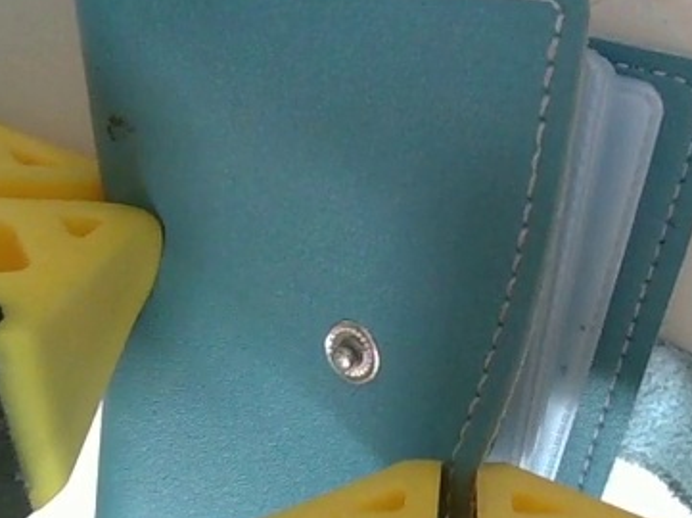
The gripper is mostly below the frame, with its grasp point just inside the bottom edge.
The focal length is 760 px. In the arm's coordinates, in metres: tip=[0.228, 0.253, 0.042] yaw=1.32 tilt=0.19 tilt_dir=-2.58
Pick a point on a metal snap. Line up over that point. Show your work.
Metal snap: pixel (351, 352)
Spot straight below the gripper: (469, 448)
Gap right in the picture ≈ -0.016 m
Gap up in the picture ≈ 0.014 m
Picture right, in the arm's axes = (cos(yaw), sin(yaw)) = (cos(1.32), sin(1.32)) = (0.248, 0.969)
Picture up, in the arm's axes = (-sin(yaw), cos(yaw)) = (-0.969, 0.248)
Move = gap right × picture right + gap up × picture up = -0.016 × (0.248, 0.969) + 0.014 × (-0.969, 0.248) = (-0.018, -0.012) m
Goal = tip + move = (0.228, 0.253) + (-0.018, -0.012) = (0.210, 0.241) m
Distance to move = √((-0.018)² + (-0.012)²) = 0.022 m
Lined up to begin with (within 0.02 m)? 0.022 ≥ 0.02, so no
